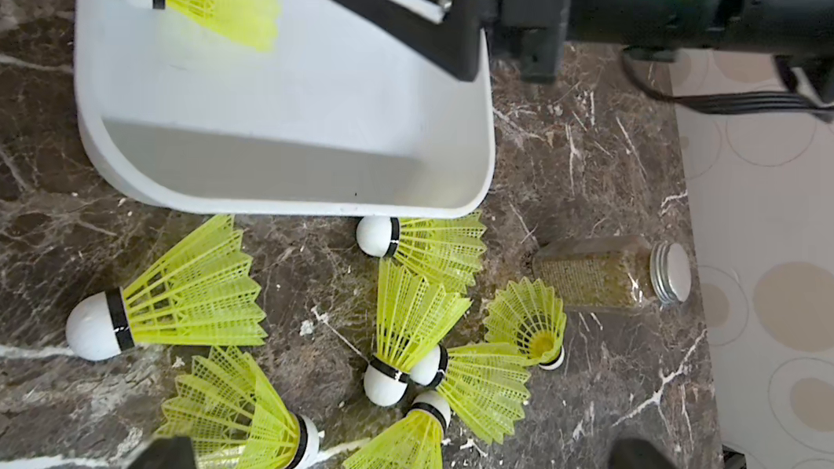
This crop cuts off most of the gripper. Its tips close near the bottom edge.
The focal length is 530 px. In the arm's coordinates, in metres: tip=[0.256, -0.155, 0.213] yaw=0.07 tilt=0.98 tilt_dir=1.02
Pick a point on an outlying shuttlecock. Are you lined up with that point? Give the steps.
Outlying shuttlecock: at (226, 408)
Where the gripper would land if lowered straight down: (108, 375)
Gap right in the image ≈ 0.058 m
Gap up in the image ≈ -0.019 m
Image right, in the arm's axes = (cos(yaw), sin(yaw)) = (cos(0.07), sin(0.07)) = (0.998, 0.070)
Image up, in the arm's axes = (-sin(yaw), cos(yaw)) = (-0.070, 0.998)
Move = gap right × image right + gap up × image up = 0.058 × (0.998, 0.070) + (-0.019) × (-0.070, 0.998) = (0.059, -0.015) m
Goal = tip + move = (0.256, -0.155) + (0.059, -0.015) = (0.315, -0.170) m
Length of the move = √(0.059² + (-0.015)²) = 0.061 m
Lined up (within 0.02 m)? 0.061 ≥ 0.02, so no
